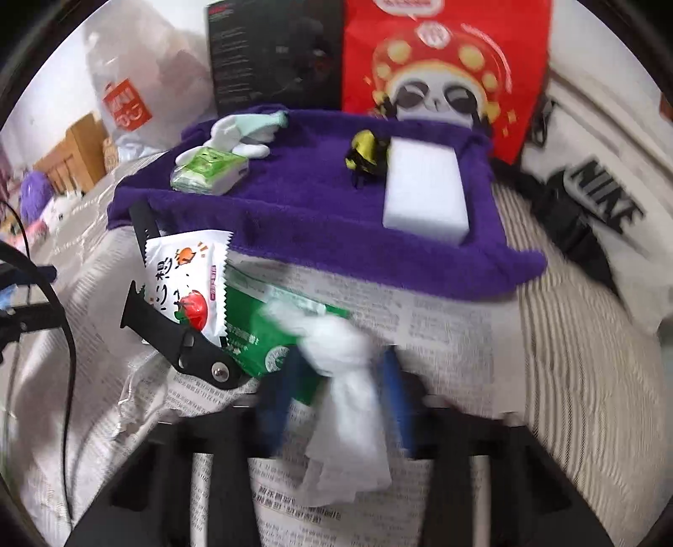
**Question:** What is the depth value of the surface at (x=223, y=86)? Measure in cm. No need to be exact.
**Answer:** 27 cm.

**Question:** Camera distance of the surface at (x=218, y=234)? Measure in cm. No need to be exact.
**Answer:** 13 cm.

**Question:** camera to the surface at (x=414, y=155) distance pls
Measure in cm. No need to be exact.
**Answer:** 16 cm.

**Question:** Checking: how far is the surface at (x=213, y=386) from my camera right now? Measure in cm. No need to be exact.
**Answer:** 11 cm.

